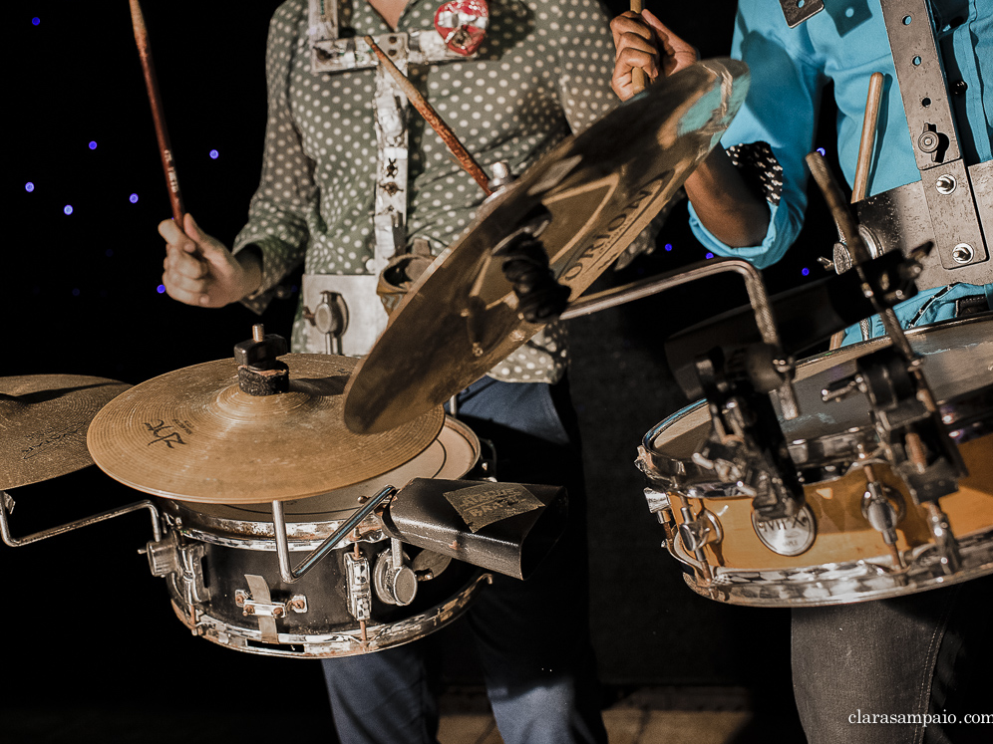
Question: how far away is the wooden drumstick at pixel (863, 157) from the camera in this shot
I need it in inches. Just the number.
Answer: 37.6

